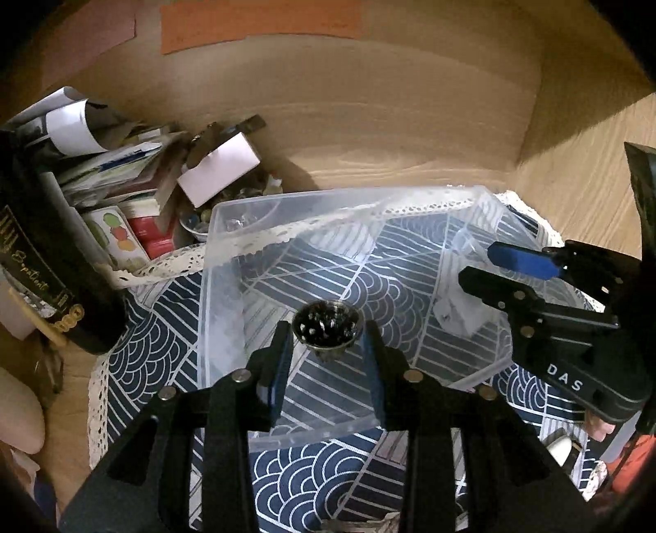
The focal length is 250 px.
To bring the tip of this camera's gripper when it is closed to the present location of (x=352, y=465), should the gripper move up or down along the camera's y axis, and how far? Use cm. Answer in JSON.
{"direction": "down", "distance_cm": 9.1}

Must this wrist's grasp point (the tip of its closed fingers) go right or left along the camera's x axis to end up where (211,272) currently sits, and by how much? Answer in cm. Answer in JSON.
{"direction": "left", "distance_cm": 6.3}

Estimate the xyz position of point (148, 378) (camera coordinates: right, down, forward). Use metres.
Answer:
(-0.137, 0.087, 0.142)

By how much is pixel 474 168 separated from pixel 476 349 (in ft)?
0.975

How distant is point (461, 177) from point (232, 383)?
405 mm

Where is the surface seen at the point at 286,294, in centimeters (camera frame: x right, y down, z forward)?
(-3.4, 2.5, 20.8)

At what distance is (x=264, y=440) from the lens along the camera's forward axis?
0.262 ft

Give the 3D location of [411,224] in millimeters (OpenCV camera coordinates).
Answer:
(97, -46, 274)

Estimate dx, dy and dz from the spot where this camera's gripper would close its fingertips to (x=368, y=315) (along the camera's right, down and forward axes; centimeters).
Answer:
(3.3, 0.5, 6.6)

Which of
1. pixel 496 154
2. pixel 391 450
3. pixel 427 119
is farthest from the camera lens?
pixel 496 154

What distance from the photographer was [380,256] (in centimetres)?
24.3

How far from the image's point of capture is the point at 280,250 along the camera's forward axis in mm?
232

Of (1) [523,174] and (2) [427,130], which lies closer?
(2) [427,130]

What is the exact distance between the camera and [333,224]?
0.801 feet

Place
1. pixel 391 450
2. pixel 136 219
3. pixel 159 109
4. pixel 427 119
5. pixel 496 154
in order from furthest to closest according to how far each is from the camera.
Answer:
1. pixel 496 154
2. pixel 427 119
3. pixel 159 109
4. pixel 136 219
5. pixel 391 450

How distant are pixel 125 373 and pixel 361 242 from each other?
0.253m

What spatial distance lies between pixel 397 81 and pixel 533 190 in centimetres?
29.8

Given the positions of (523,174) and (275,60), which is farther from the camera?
(523,174)

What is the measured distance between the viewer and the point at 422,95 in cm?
23.7

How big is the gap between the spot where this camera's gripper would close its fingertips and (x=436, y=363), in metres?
0.101

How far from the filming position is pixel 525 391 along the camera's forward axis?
146 mm

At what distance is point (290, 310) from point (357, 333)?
0.299 ft

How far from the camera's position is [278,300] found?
0.667 ft

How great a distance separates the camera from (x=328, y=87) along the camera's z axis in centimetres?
21.8

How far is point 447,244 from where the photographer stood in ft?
0.853

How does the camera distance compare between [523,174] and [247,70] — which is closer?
[247,70]

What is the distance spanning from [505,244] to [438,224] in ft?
0.444
